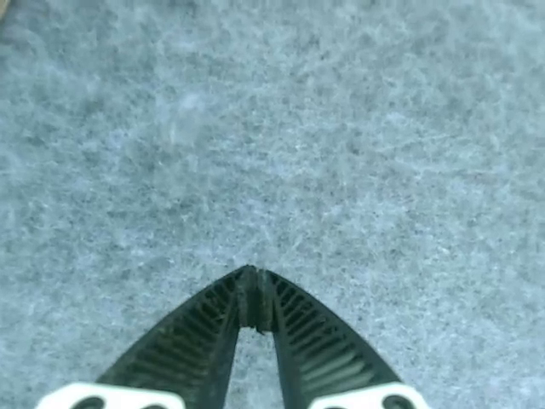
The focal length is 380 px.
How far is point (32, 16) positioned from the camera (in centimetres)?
12.1

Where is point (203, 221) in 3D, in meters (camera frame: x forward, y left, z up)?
(0.132, 0.027, -0.006)

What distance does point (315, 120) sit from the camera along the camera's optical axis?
0.13 metres

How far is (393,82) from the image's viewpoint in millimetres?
133

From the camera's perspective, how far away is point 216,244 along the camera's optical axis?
0.13 m

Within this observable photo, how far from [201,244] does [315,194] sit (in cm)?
4.3

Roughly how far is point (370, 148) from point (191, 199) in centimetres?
6.5

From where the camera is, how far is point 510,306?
0.15 metres

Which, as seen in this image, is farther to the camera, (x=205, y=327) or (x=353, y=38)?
(x=353, y=38)

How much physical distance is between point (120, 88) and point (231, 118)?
0.04m

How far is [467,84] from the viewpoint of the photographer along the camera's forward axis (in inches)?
5.32

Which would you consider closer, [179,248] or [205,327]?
[205,327]

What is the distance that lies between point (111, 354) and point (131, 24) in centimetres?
11.1

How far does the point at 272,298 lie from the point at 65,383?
0.276ft

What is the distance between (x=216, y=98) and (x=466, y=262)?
107 millimetres

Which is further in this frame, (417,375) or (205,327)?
(417,375)

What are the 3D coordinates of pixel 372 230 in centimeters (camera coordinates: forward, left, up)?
(13.8, -3.3, -0.9)

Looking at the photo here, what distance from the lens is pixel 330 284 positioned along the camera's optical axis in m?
0.14

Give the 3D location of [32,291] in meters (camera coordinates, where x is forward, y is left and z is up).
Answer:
(0.130, 0.084, -0.029)

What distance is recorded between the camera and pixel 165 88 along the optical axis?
0.13m

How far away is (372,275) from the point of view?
0.14 metres
